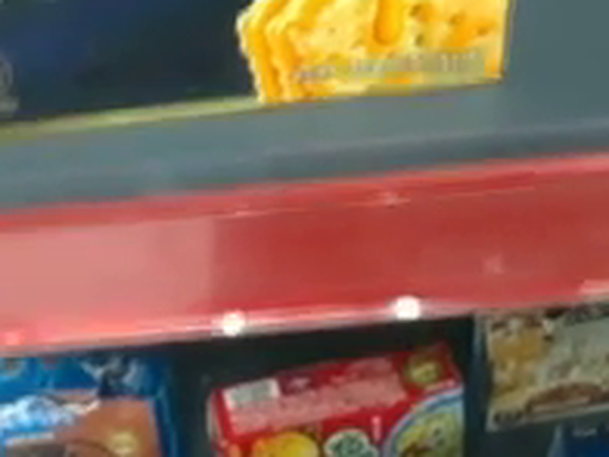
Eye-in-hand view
Query: Need depth of the point at (340, 377) from the camera. (Unit: millimeters) Just the number.
Result: 561
Query: Need depth of the point at (284, 132) from the camera. (Unit: millimeters) Just the number.
Result: 270
Query: Need depth of the point at (271, 197) from the camera. (Unit: millimeters) Just the number.
Result: 259
Query: Need depth of the point at (346, 306) from the camera. (Unit: millimeters) Just the number.
Result: 271
